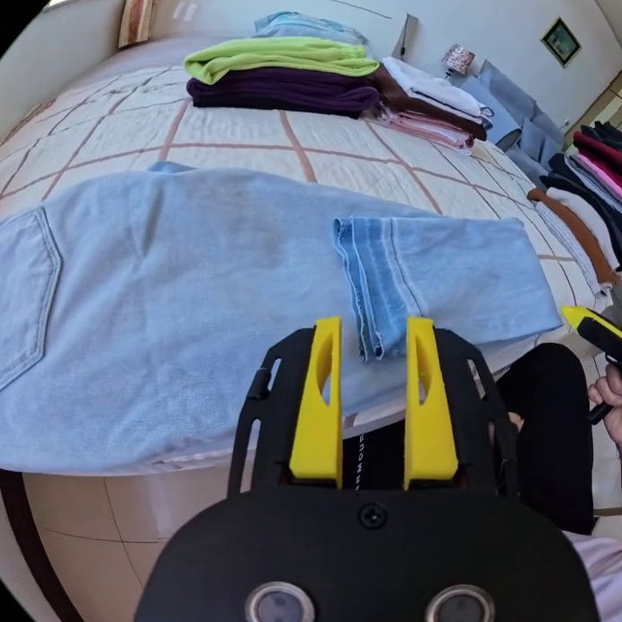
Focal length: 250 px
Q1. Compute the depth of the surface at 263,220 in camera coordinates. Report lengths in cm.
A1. 29.6 centimetres

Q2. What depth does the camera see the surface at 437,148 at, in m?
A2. 0.711 metres

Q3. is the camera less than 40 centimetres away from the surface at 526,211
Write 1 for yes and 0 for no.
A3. 0

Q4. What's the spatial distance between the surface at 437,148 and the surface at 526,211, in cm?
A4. 41.7 centimetres

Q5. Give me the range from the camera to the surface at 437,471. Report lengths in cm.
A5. 5.4 centimetres

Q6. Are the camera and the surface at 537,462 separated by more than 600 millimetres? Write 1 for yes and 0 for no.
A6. 0

